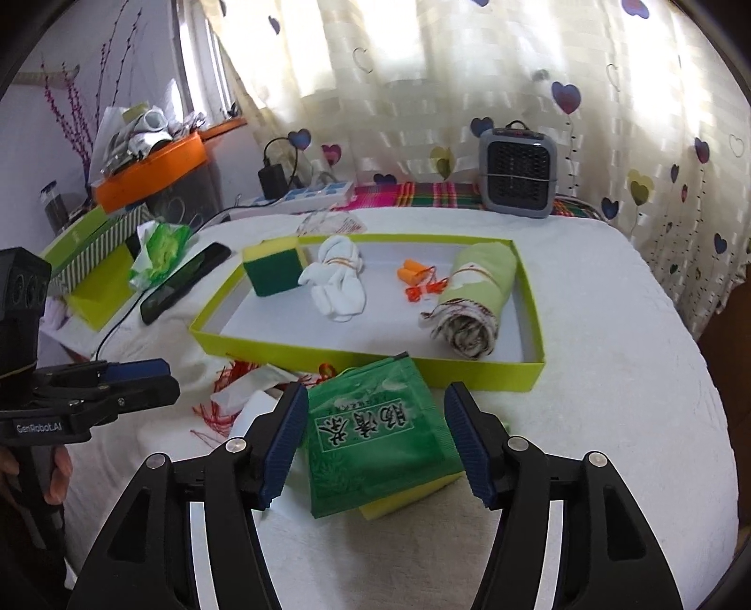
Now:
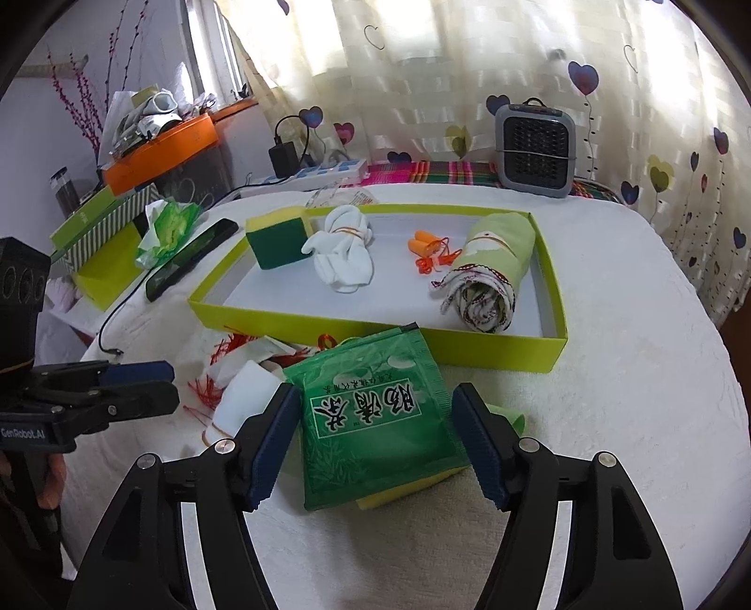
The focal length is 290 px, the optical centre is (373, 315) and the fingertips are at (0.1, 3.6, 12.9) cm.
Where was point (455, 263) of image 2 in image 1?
[443, 295]
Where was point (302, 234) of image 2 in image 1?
[297, 265]
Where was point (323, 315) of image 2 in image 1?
[321, 345]
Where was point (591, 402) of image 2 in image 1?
[568, 415]
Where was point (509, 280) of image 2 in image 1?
[492, 311]
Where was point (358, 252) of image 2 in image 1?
[351, 283]
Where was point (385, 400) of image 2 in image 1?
[380, 417]
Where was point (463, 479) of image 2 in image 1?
[456, 488]
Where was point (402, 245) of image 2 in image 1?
[391, 273]
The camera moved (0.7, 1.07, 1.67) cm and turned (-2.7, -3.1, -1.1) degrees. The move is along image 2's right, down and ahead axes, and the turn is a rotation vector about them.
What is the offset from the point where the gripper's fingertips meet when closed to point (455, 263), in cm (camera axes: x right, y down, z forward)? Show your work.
In image 1: (443, 295)
Lens distortion: too large to triangulate
Estimated depth ≈ 16.4 cm
Right of the camera ≈ 4.8 cm
Down from the camera ≈ -3.1 cm
Offset = (right, down, depth) − fingertips = (4.8, -3.1, 16.4) − (0.1, 3.6, 12.9) = (4.7, -6.7, 3.5) cm
Between the fingers? no
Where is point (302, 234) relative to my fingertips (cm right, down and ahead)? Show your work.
In image 1: (297, 265)
Lens distortion: too large to triangulate
Estimated depth ≈ 24.6 cm
Right of the camera ≈ -6.3 cm
Down from the camera ≈ -7.2 cm
Offset = (right, down, depth) − fingertips = (-6.3, -7.2, 24.6) − (0.1, 3.6, 12.9) = (-6.4, -10.8, 11.7) cm
Between the fingers? no
